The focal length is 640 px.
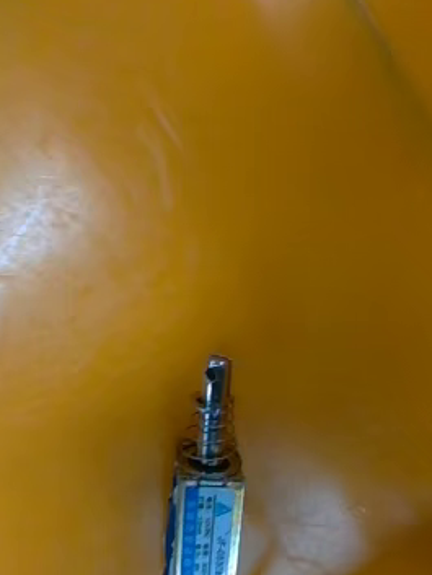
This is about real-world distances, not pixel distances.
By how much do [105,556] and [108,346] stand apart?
2.01 inches

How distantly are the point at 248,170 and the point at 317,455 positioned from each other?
6.4cm

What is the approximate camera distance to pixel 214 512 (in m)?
0.128

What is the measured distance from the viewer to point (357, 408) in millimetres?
142

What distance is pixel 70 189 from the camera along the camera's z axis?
128mm

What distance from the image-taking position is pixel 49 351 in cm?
13.5

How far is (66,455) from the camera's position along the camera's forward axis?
5.49 inches

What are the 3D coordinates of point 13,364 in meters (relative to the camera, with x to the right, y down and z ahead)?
(-0.044, 0.017, 0.135)

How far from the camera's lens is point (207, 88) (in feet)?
0.414

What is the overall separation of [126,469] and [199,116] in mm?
78

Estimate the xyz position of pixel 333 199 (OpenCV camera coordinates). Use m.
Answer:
(0.023, -0.018, 0.133)

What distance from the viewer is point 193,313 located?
0.444 feet

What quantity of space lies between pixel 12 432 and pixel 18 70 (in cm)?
7.7

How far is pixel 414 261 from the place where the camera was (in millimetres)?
136

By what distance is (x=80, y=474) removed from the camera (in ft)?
0.462

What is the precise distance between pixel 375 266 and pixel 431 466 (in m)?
0.047

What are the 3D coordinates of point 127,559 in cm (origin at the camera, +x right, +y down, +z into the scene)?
(-2.0, 6.3, 14.6)
